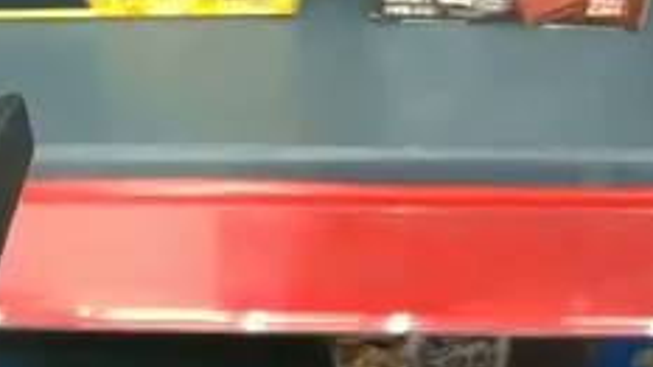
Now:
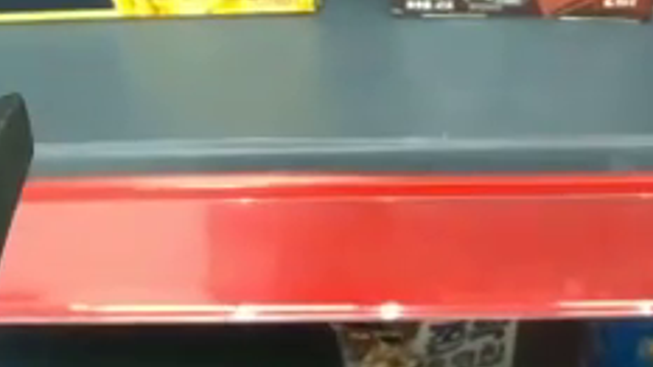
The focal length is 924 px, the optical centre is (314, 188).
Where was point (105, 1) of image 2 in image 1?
[80, 0]
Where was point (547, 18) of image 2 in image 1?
[530, 26]
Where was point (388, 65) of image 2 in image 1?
[363, 72]
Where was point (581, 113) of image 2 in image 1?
[557, 125]
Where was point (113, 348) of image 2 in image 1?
[105, 345]
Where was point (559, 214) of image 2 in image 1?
[528, 229]
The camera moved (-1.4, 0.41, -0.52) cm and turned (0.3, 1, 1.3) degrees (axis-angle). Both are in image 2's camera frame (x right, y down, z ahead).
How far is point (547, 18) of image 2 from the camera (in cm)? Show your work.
Same point in image 1: (530, 26)
Lens distortion: small
With the camera's turn undone = (530, 26) rotated by (-0.3, -1, -1.3) degrees = (509, 27)
Disparity in x = 509 − 547 = -38 px
Pixels from centre = 509 − 314 = 195 px
Depth = (focal length × move right − pixels from centre × move ahead) ÷ disparity = (924 × (-1.4) − 195 × (-0.52)) ÷ (-38) = (-1293.6 − (-101.4)) ÷ (-38) = -1192.2 ÷ (-38) = 31.4 cm
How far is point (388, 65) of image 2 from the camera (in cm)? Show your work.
Same point in image 1: (363, 72)
Lens distortion: small
With the camera's turn undone = (363, 72) rotated by (-0.3, -1, -1.3) degrees = (344, 76)
Disparity in x = 344 − 388 = -44 px
Pixels from centre = 344 − 314 = 30 px
Depth = (focal length × move right − pixels from centre × move ahead) ÷ disparity = (924 × (-1.4) − 30 × (-0.52)) ÷ (-44) = (-1293.6 − (-15.6)) ÷ (-44) = -1278 ÷ (-44) = 29.0 cm
